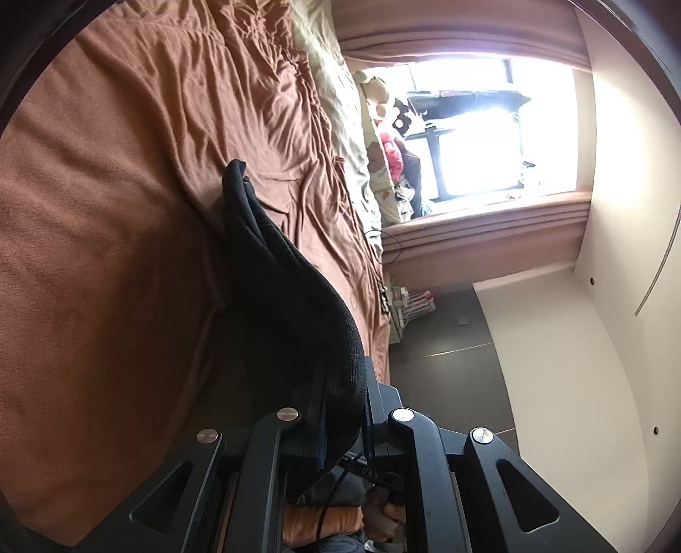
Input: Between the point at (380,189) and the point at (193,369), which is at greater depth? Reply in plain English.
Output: Given the point at (380,189) and the point at (193,369), the farther one from the lens is the point at (380,189).
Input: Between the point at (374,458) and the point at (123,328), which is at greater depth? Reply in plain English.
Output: Given the point at (374,458) and the point at (123,328), the farther one from the lens is the point at (123,328).
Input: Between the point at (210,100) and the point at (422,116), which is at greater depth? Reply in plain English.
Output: Given the point at (210,100) and the point at (422,116), the farther one from the lens is the point at (422,116).
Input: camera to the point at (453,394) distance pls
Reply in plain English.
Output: Along the camera's viewing axis, the point at (453,394) is 1624 mm out.
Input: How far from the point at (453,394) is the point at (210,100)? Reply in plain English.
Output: The direct distance between the point at (210,100) and the point at (453,394) works out to 1936 mm.
